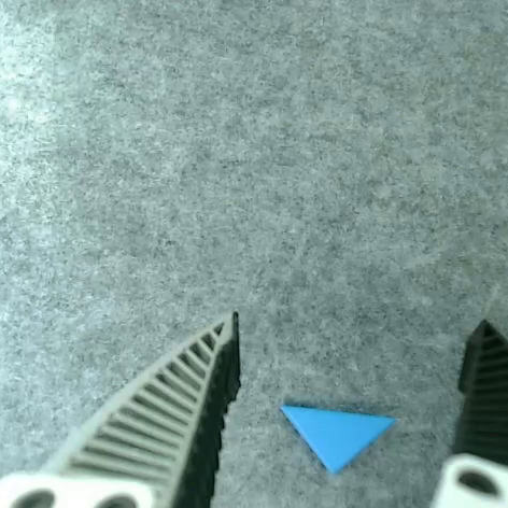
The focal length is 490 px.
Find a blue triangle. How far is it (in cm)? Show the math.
Position in the image: (335, 434)
Opposite edges: (331, 471), (338, 412)
Size in pixels = √((338 - 331)² + (471 - 412)²) = 59 px
Real size ≈ 2.2 cm
Depth = focal length · real size / size in pixels = 490 · 2.2 / 59 = 18.3 cm
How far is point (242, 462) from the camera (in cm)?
18.7
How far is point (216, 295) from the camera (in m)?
0.189
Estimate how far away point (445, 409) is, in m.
0.193
